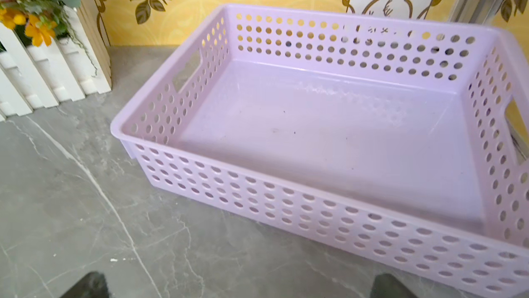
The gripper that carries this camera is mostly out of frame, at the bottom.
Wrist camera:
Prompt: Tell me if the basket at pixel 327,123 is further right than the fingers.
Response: yes

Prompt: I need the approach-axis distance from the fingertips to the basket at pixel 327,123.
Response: I'd say 25.6 cm.

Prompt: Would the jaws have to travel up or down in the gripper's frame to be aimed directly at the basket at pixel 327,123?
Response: Move the gripper down.

